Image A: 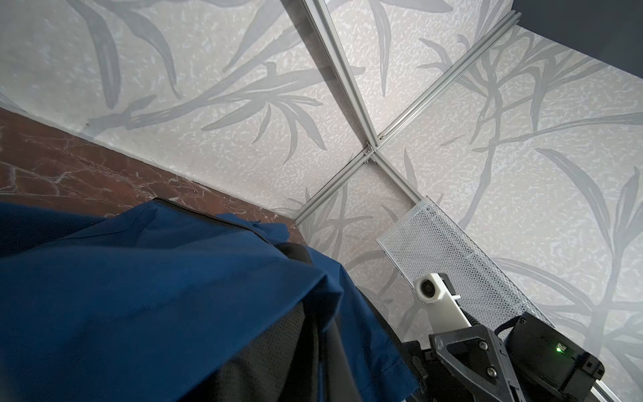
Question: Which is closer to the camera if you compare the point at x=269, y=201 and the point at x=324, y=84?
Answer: the point at x=324, y=84

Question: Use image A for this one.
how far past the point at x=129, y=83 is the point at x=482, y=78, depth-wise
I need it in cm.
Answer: around 38.1 centimetres

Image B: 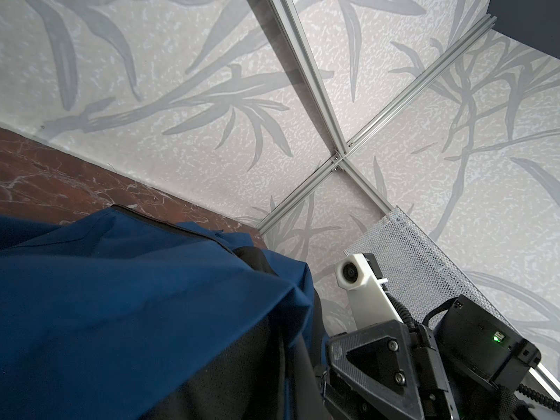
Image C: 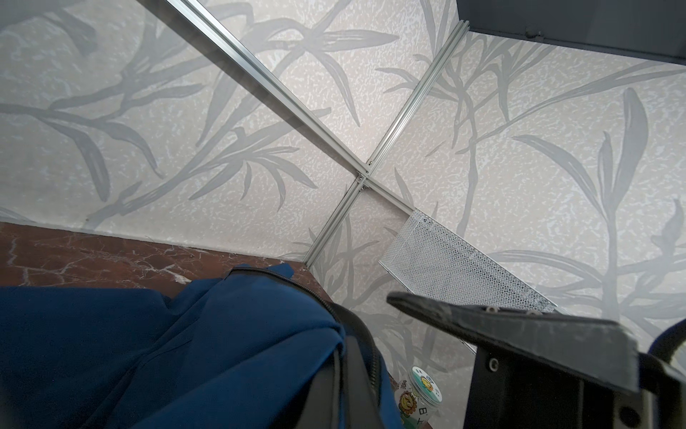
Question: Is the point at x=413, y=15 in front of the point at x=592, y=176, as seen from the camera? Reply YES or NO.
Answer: NO

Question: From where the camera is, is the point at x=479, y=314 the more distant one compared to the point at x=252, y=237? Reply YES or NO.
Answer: NO

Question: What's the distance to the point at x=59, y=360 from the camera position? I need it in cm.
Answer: around 24.6 centimetres

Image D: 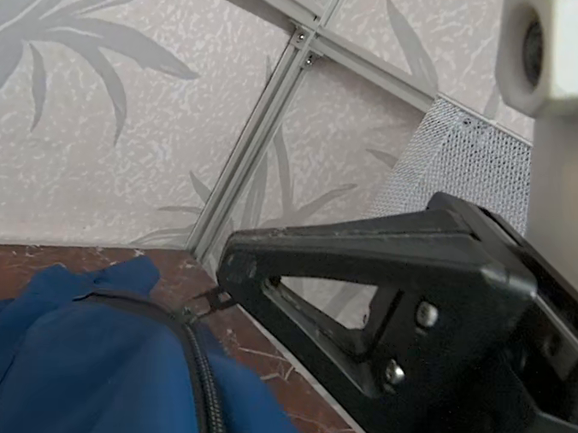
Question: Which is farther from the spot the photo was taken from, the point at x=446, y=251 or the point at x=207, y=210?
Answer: the point at x=207, y=210

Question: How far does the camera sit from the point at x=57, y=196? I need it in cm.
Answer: around 71.5 centimetres

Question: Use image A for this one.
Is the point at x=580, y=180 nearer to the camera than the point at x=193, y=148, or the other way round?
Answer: the point at x=193, y=148

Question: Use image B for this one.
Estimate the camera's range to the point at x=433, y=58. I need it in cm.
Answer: around 71.2 centimetres

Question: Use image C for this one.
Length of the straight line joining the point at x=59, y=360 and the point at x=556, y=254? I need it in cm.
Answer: around 86.5 centimetres

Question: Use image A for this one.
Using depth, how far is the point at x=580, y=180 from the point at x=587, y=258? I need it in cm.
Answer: around 17.9 centimetres

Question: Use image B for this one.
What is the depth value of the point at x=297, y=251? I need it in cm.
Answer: around 80.7 centimetres

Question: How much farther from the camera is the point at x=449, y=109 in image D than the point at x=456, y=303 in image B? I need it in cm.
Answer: 43.9 centimetres

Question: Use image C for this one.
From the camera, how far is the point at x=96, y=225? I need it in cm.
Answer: around 44.1 centimetres

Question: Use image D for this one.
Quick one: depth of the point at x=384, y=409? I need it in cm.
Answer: around 18.8 centimetres

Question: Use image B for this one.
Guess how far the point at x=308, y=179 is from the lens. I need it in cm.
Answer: around 82.5 centimetres

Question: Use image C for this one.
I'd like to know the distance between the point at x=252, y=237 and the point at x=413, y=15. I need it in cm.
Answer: around 74.4 centimetres

